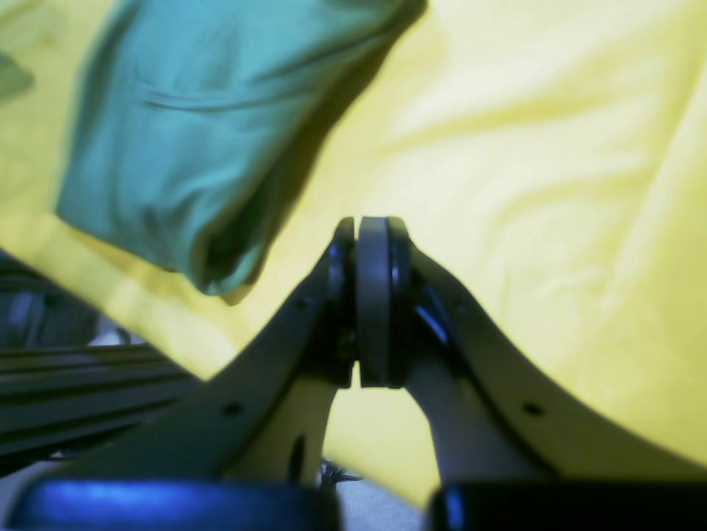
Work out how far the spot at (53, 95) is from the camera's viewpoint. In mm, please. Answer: Maybe 352 millimeters.
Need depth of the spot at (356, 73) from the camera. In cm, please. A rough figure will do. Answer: It's roughly 29 centimeters from the lens.
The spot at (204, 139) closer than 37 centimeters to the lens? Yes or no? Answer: yes
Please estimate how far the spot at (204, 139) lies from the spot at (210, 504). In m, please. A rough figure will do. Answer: Best guess: 0.28 meters.
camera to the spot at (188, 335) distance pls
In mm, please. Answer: About 281 millimeters.
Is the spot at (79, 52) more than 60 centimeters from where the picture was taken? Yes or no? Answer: no
